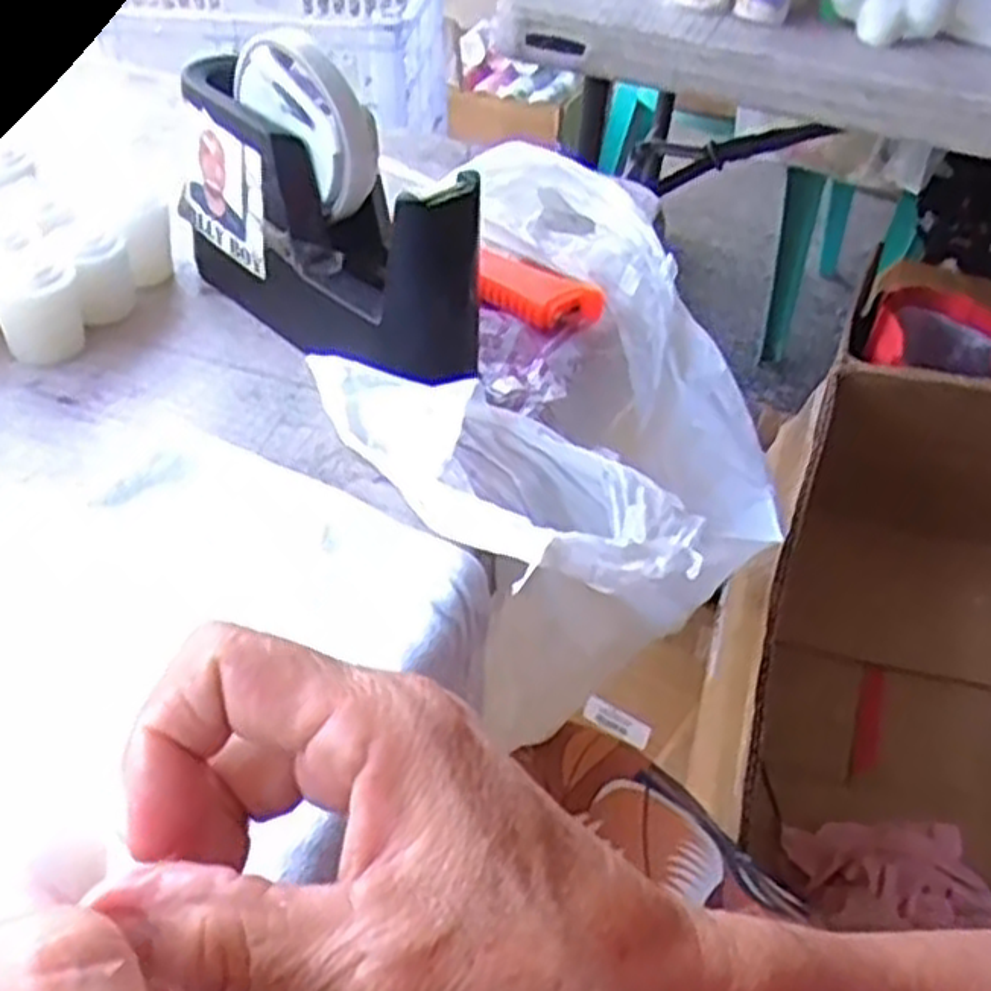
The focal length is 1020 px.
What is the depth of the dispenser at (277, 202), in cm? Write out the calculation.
Edges: (315, 47), (315, 354)
True size ≈ 14.7 cm
Size in the image = 354 − 47 = 307 px
Depth = focal length × true size ÷ size in the image = 1020 × 14.7 ÷ 307 = 48.8 cm
